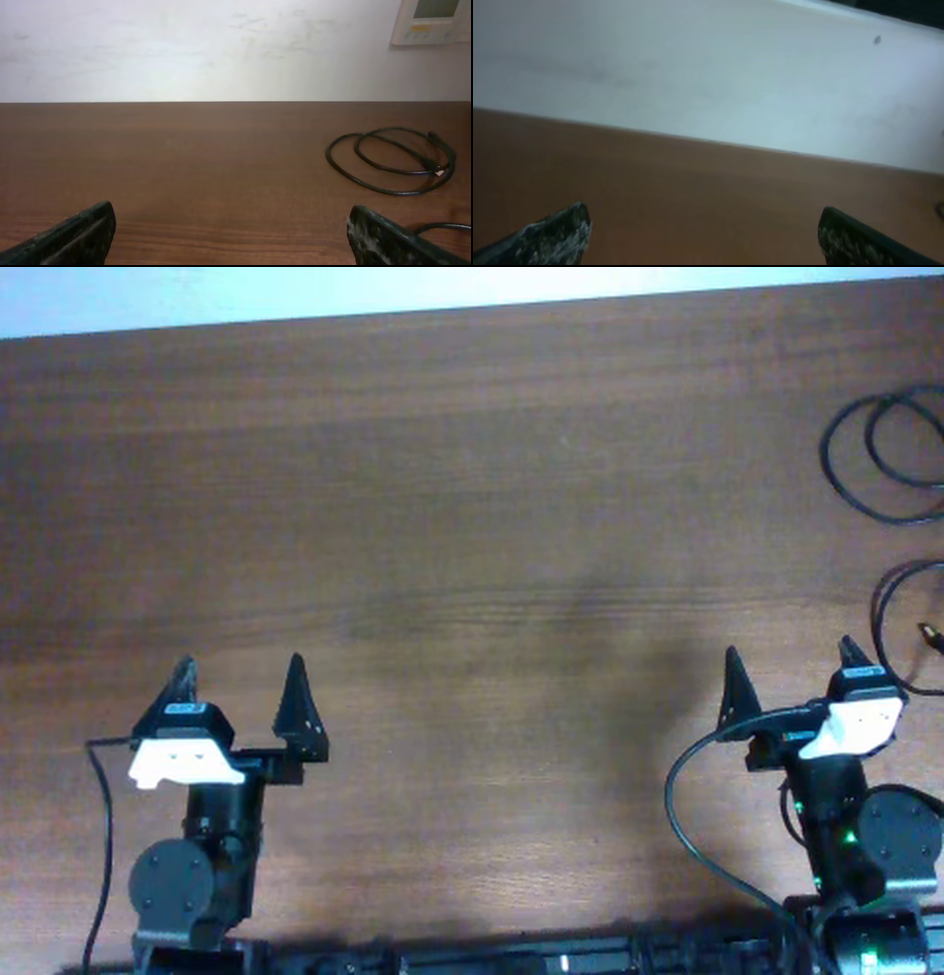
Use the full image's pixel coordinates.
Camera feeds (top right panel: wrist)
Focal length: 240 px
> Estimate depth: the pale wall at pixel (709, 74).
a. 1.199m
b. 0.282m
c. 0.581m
c
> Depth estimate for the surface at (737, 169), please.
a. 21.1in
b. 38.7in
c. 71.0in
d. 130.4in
a
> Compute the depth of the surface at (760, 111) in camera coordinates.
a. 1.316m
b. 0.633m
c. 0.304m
b
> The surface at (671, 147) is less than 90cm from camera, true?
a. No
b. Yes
b
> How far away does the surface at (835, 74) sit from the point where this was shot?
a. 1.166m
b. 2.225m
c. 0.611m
c
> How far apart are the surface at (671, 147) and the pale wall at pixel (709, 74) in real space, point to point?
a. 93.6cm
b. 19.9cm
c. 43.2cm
b
